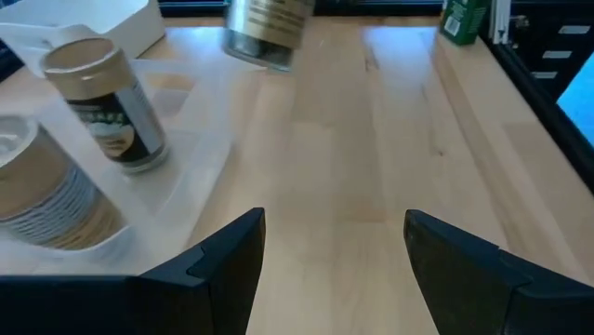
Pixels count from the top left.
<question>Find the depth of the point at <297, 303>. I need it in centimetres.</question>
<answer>21.4 cm</answer>
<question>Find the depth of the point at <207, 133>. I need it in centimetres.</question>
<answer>34.5 cm</answer>
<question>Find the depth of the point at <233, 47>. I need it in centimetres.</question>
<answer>21.2 cm</answer>
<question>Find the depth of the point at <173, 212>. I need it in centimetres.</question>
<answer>27.2 cm</answer>
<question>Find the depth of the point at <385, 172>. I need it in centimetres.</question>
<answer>29.4 cm</answer>
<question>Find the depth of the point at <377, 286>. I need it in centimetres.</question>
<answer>22.0 cm</answer>
